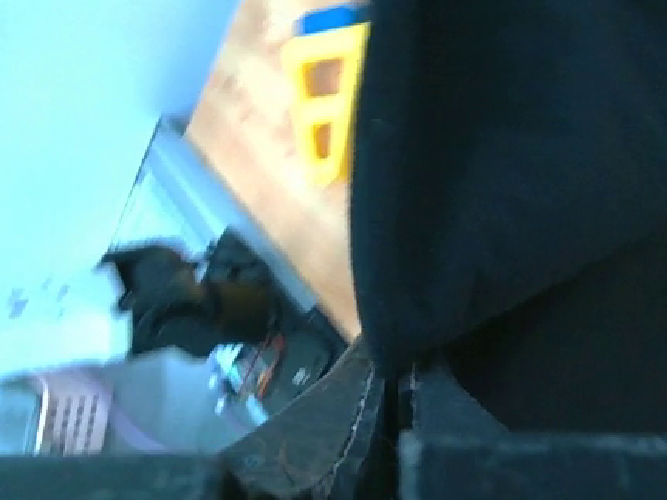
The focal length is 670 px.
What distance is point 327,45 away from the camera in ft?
1.83

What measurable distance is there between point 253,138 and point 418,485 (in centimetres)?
66.5

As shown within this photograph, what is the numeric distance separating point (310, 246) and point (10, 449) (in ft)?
1.61

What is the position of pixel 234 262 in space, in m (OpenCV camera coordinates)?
(-0.093, 0.012, 0.661)

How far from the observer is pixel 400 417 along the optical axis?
0.315 feet

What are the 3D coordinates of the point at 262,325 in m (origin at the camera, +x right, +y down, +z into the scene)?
(-0.061, 0.068, 0.605)

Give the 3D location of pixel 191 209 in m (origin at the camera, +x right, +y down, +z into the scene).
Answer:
(-0.152, -0.044, 0.755)

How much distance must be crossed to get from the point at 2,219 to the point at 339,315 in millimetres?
441

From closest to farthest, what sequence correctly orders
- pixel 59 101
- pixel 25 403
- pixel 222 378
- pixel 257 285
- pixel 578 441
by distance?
1. pixel 578 441
2. pixel 257 285
3. pixel 222 378
4. pixel 59 101
5. pixel 25 403

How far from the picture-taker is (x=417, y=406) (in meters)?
0.09

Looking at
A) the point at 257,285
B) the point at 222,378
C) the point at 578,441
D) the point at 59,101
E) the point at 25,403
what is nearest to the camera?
the point at 578,441

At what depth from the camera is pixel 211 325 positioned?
0.55m

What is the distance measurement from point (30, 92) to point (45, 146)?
65mm

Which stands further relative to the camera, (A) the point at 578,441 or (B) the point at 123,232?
(B) the point at 123,232

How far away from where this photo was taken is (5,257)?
2.711 ft

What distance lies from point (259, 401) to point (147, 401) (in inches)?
8.46

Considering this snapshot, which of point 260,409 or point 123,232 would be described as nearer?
point 260,409

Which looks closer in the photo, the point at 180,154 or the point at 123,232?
the point at 180,154

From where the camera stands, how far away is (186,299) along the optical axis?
0.53 meters

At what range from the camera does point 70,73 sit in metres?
0.74

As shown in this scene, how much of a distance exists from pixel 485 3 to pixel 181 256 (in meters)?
0.40

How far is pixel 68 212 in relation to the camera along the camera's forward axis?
2.735 feet

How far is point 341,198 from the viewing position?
57.7 centimetres
